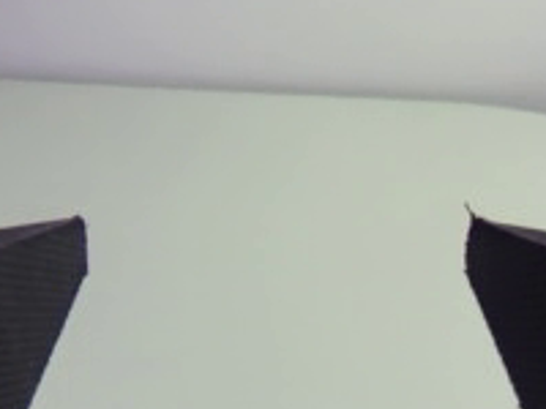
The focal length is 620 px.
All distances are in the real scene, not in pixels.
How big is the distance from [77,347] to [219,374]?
10.3 cm

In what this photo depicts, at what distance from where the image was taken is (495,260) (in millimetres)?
101

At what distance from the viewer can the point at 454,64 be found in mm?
767

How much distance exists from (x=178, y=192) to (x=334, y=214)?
150mm

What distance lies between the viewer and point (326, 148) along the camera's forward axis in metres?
0.672

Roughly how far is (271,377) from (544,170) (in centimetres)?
39.5

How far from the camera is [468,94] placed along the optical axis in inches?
31.05

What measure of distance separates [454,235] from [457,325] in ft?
0.384

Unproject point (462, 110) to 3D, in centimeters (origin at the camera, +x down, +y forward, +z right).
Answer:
(-11.4, 75.9, 24.1)

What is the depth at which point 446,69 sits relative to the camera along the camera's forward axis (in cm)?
77.3

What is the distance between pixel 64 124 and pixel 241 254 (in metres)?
0.329

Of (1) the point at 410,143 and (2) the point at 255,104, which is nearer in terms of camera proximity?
(1) the point at 410,143

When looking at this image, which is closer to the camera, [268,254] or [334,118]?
[268,254]

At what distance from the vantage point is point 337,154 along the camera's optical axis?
2.175ft

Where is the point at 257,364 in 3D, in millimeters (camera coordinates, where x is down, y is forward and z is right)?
(110, 417, -10)

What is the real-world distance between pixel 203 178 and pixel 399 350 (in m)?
0.283

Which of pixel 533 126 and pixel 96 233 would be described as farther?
pixel 533 126

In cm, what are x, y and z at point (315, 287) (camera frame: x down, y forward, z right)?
(6.6, 48.6, 3.3)

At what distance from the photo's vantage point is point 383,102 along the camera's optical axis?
0.778 meters

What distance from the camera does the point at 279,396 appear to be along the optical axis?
0.393 m

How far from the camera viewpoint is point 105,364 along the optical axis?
1.347 feet

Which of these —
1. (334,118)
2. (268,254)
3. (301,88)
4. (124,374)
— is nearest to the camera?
(124,374)

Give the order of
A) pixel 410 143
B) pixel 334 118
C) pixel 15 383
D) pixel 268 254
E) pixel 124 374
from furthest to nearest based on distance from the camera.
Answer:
pixel 334 118
pixel 410 143
pixel 268 254
pixel 124 374
pixel 15 383
